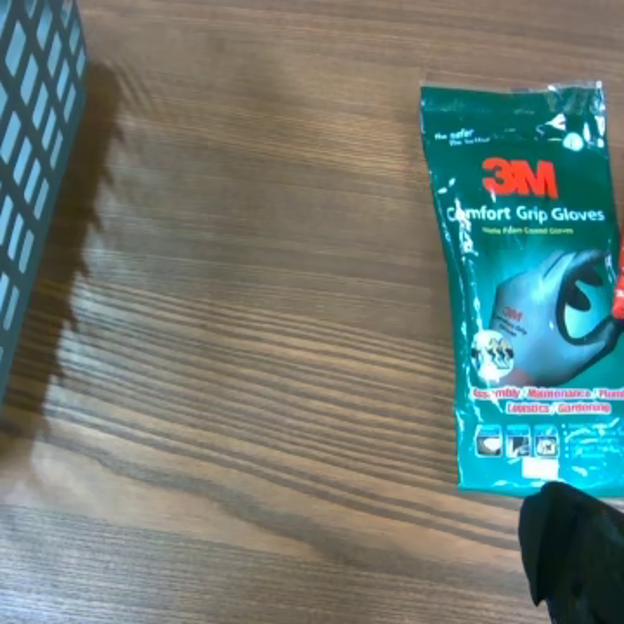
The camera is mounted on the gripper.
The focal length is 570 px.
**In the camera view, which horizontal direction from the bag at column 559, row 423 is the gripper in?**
left

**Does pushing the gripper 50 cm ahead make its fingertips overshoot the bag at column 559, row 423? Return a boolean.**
True

